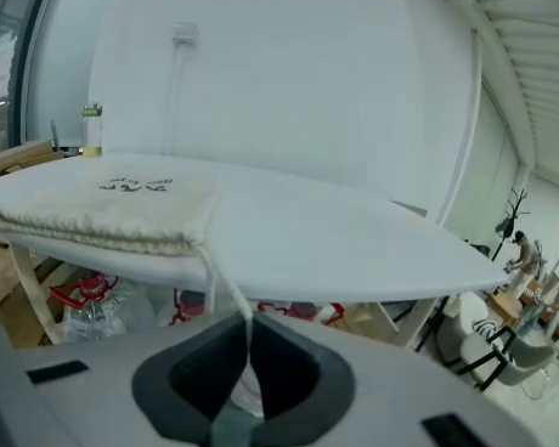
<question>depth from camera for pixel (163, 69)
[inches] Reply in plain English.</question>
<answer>From the viewpoint of this photo, pixel (163, 69) is 19.0 inches away.</answer>
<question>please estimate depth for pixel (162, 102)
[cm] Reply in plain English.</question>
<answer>The distance between the lens and pixel (162, 102) is 53.7 centimeters.</answer>
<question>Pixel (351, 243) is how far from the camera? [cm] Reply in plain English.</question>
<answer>Pixel (351, 243) has a depth from the camera of 21.7 centimeters.</answer>
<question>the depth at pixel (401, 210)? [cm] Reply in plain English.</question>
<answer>In camera coordinates, pixel (401, 210) has a depth of 55.5 centimeters.</answer>
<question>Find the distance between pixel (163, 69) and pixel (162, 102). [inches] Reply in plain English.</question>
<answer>The estimated distance from pixel (162, 102) to pixel (163, 69) is 5.2 inches.</answer>
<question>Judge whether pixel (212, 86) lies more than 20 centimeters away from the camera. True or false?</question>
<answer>true</answer>
